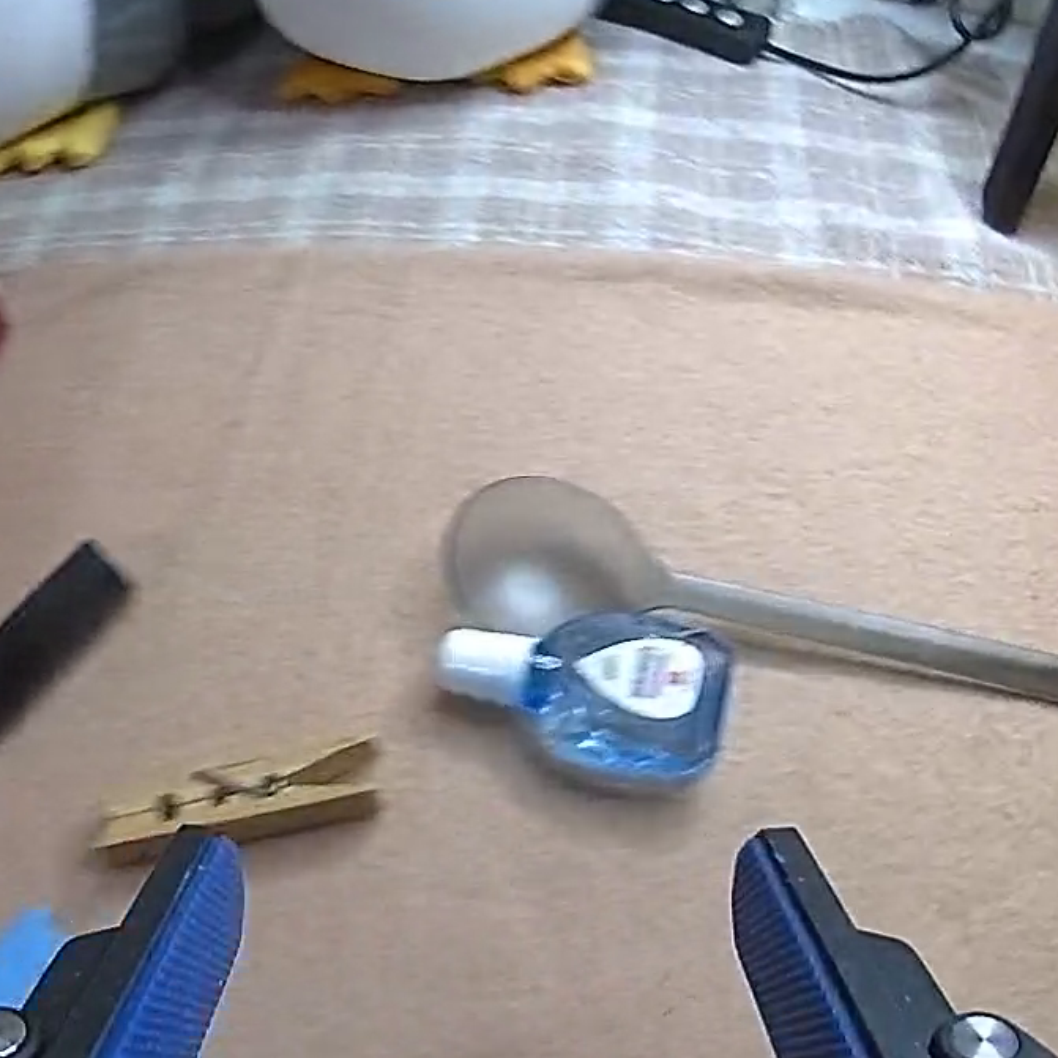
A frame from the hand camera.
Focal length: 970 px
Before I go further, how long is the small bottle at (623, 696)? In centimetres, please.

4.6 cm

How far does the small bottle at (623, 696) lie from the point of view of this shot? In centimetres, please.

17.9 cm

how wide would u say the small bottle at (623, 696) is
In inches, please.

1.2 in

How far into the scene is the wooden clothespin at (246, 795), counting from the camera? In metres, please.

0.183 m

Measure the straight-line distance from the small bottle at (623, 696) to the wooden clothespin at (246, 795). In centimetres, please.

7.5 cm

